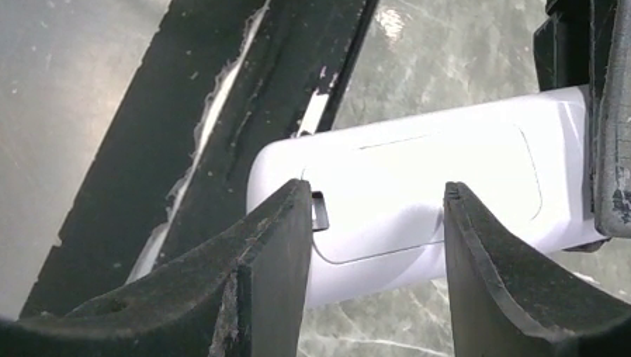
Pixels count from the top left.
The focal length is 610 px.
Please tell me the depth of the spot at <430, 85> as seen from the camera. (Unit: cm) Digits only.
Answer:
42.3
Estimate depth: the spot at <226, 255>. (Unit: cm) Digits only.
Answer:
10.1
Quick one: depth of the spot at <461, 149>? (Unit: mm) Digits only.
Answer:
156
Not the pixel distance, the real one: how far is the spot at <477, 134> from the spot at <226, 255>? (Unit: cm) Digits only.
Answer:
8.2
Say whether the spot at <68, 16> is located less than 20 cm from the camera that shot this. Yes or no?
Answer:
No
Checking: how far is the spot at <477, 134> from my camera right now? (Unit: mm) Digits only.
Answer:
156
